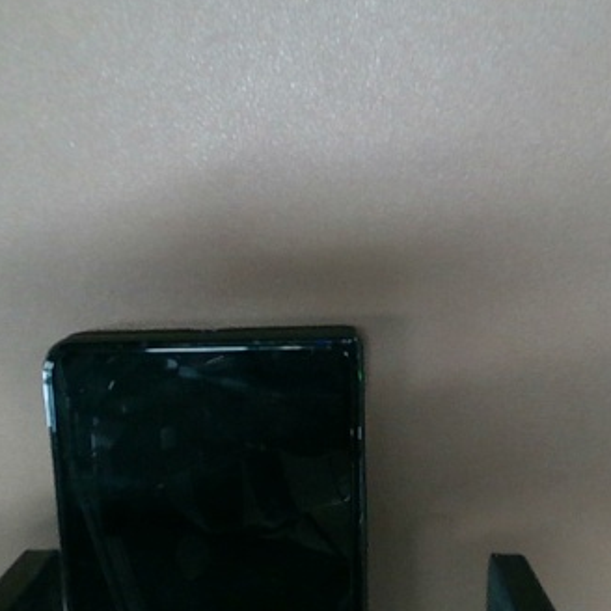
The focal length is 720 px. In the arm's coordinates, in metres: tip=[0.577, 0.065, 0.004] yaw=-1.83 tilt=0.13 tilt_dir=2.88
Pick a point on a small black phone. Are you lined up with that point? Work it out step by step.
Small black phone: pixel (207, 448)
Spot straight below the gripper: (277, 569)
Error right in the image ≈ -0.013 m
Error up in the image ≈ 0.033 m
Image right, in the arm's axes = (cos(yaw), sin(yaw)) = (cos(-1.83), sin(-1.83)) = (-0.256, -0.967)
Image up, in the arm's axes = (-sin(yaw), cos(yaw)) = (0.967, -0.256)
Move = error right × image right + error up × image up = -0.013 × (-0.256, -0.967) + 0.033 × (0.967, -0.256) = (0.035, 0.004) m
New position = tip + move = (0.577, 0.065) + (0.035, 0.004) = (0.612, 0.069) m
Distance to move = √(0.035² + 0.004²) = 0.035 m
Lined up (within 0.02 m)? 0.035 ≥ 0.02, so no
